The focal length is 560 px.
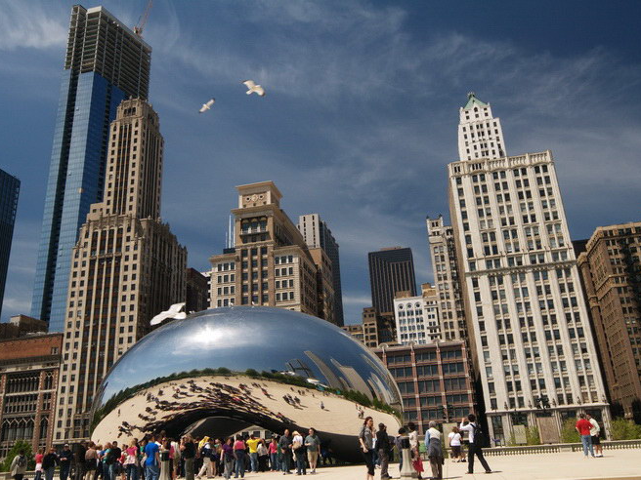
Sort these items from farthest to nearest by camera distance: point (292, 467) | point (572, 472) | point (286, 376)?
point (292, 467)
point (286, 376)
point (572, 472)

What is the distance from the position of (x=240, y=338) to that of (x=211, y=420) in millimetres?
3961

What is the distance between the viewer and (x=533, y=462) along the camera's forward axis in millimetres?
21200

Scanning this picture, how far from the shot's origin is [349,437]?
19998mm

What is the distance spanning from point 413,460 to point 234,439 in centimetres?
711

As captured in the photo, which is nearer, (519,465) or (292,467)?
(519,465)

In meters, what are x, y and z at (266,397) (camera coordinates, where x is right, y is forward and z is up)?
(-1.88, 19.15, -5.47)

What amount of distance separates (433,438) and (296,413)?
5.26m

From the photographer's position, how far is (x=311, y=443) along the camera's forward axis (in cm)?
1910

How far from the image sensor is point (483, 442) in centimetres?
1671

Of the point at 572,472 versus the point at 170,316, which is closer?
the point at 572,472

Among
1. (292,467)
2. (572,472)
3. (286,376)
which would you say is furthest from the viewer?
(292,467)

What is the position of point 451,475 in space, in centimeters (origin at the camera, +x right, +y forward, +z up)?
(395, 1677, -712)

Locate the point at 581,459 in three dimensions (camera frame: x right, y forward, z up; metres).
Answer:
(10.17, 21.80, -8.57)

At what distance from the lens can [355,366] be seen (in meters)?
20.4

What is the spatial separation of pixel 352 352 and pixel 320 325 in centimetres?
181

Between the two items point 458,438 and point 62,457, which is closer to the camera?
point 458,438

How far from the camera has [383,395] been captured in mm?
20882

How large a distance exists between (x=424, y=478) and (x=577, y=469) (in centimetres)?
422

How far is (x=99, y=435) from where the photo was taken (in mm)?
20333

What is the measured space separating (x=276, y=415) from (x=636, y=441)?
24762 millimetres

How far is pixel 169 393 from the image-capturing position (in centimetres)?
1931

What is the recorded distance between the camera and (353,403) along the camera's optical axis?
1952 centimetres
